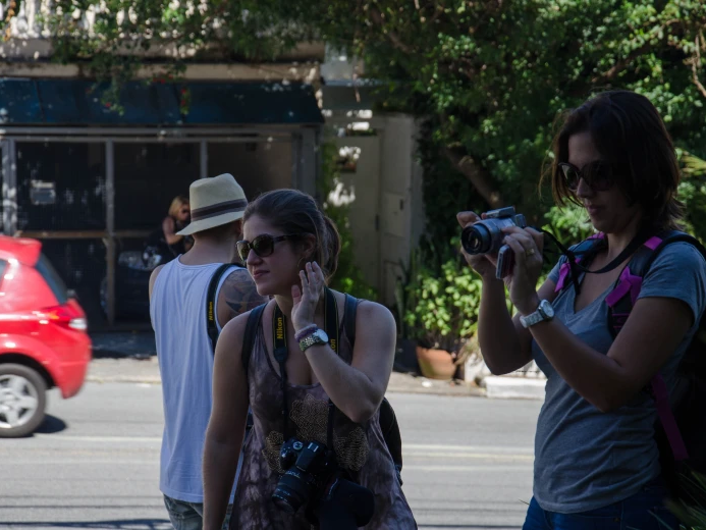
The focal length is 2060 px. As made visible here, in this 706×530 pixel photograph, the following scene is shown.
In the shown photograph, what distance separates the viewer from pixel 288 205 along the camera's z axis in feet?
18.1

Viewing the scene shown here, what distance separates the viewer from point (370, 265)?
98.6 feet

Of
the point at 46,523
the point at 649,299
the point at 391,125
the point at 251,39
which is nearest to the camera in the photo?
the point at 649,299

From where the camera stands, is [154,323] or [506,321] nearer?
[506,321]

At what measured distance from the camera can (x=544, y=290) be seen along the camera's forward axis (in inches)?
216

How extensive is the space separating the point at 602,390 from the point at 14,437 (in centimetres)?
1230

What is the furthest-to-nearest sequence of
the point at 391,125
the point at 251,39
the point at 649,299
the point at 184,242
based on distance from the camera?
the point at 391,125 → the point at 251,39 → the point at 184,242 → the point at 649,299

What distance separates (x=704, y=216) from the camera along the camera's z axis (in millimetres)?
21147

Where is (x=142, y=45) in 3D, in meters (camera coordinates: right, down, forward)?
(-2.40, -2.50, 23.45)

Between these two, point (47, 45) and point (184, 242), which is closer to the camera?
point (184, 242)

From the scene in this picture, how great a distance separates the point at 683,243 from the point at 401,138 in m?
23.0

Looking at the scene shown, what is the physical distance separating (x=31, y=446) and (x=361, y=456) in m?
11.0

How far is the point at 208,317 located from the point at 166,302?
1.37ft

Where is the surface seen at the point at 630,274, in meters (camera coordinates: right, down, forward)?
(0.64, 0.02, 4.76)

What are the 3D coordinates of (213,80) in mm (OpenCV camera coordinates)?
(-1785, -2365, 26318)

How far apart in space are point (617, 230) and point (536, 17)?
1495 centimetres

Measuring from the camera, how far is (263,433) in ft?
17.5

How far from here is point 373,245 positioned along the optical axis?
29.9 metres

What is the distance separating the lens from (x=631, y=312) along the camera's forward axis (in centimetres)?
464

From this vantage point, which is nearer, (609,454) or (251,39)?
(609,454)

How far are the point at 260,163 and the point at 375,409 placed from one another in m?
21.9

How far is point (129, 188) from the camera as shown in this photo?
26234mm

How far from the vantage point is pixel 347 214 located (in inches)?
1133
